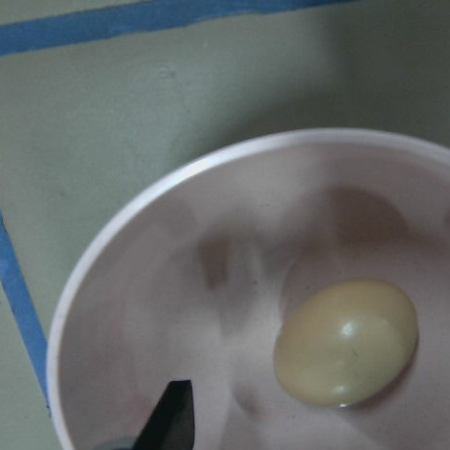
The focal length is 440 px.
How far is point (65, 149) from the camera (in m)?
0.170
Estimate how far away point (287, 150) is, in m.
0.124
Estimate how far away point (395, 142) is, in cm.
10.3
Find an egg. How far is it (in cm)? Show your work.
Position in the image: (347, 342)
Edges: (283, 387), (409, 298)
Size in the image = sqrt((409 - 283)^2 + (387 - 298)^2) = 154 px
Actual size: about 5.7 cm
Distance from the camera = focal length * actual size / size in the image = 440 * 5.7 / 154 = 16.3 cm
